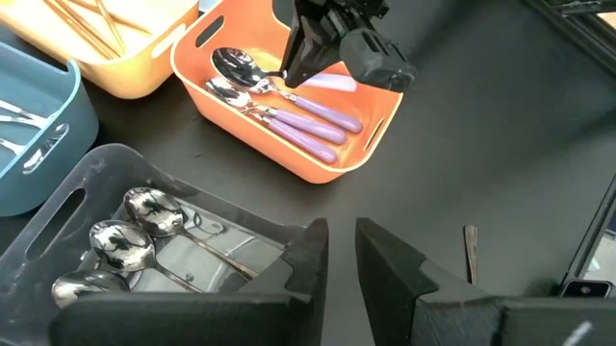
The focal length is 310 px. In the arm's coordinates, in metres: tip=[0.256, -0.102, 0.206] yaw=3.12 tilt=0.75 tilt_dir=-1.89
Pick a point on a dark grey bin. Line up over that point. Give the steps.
Dark grey bin: pixel (193, 259)
Where the gripper would land: (266, 272)
Offset right in the picture ≈ -0.068 m
Offset up in the picture ≈ 0.010 m
Picture right, in the arm's axes = (cos(yaw), sin(yaw)) = (cos(3.12), sin(3.12)) = (-1.000, 0.022)
Picture up, in the arm's axes = (-sin(yaw), cos(yaw)) = (-0.022, -1.000)
Move = offset right × picture right + offset up × picture up = -0.068 × (-1.000, 0.022) + 0.010 × (-0.022, -1.000) = (0.068, -0.011) m
Goal = tip + move = (0.256, -0.102) + (0.068, -0.011) = (0.324, -0.113) m
Length of the move = √(0.068² + (-0.011)²) = 0.069 m
Already lined up (within 0.02 m)? 0.069 ≥ 0.02, so no
